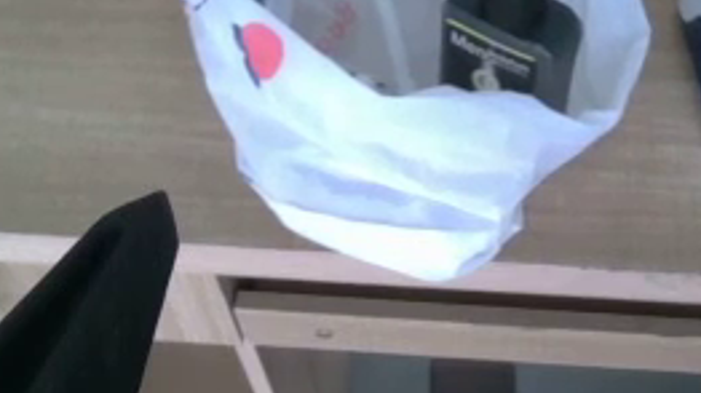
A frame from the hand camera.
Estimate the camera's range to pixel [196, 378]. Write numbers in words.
One hundred five centimetres.

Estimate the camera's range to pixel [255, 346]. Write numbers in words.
Sixty-four centimetres.

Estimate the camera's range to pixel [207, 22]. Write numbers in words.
Forty-three centimetres.

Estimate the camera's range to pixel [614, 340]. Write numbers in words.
Fifty-four centimetres.

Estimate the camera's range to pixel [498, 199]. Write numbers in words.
Forty-three centimetres.

